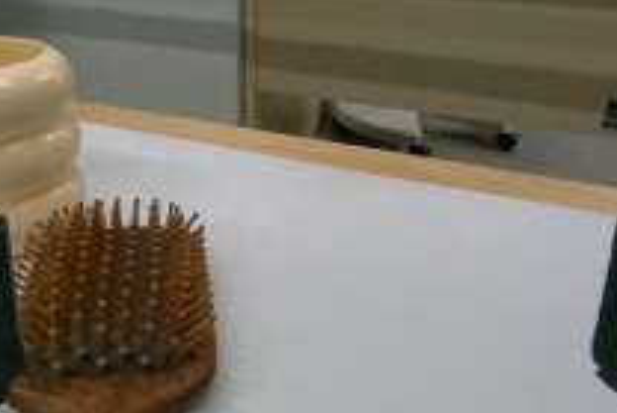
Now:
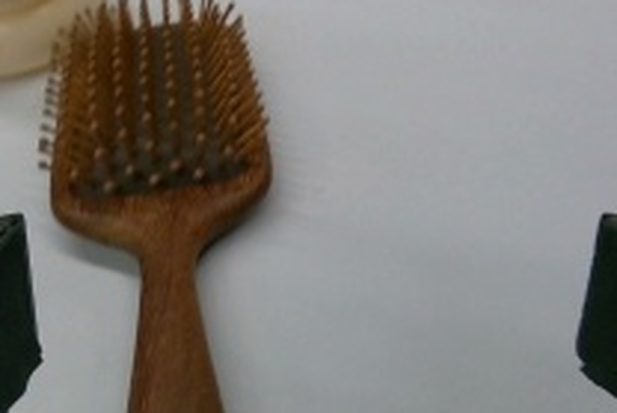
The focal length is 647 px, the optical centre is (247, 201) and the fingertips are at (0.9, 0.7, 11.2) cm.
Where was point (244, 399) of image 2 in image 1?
out of view
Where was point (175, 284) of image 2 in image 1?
out of view
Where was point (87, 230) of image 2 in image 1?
[30, 408]
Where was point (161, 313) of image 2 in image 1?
out of view
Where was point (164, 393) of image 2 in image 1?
out of view
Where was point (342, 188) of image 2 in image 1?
[282, 388]
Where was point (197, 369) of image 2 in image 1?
out of view
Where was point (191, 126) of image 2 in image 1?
[142, 316]
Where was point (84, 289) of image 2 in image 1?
out of view
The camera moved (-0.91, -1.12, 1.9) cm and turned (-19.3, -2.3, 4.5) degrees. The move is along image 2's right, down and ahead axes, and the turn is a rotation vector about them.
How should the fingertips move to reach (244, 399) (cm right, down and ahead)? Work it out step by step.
Match in image 1: out of view, so can't triangulate
Depth by eye ≈ 18.9 cm
Right of the camera = (x − centre x) × depth ÷ focal length = (244 − 247) × 18.9 ÷ 647 = -0.1 cm
Down from the camera = (y − centre y) × depth ÷ focal length = (399 − 201) × 18.9 ÷ 647 = 5.8 cm
From the fingertips = (right, down, depth) − fingertips = (-0.1, 5.8, 18.9) − (0.9, 0.7, 11.2) = (-1.0, 5.1, 7.7) cm
Between the fingers? no
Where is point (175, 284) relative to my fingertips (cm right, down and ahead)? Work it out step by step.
Match in image 1: out of view, so can't triangulate
Depth by eye ≈ 20.0 cm
Right of the camera = (x − centre x) × depth ÷ focal length = (175 − 247) × 20.0 ÷ 647 = -2.2 cm
Down from the camera = (y − centre y) × depth ÷ focal length = (284 − 201) × 20.0 ÷ 647 = 2.6 cm
From the fingertips = (right, down, depth) − fingertips = (-2.2, 2.6, 20.0) − (0.9, 0.7, 11.2) = (-3.1, 1.9, 8.8) cm
Between the fingers? no
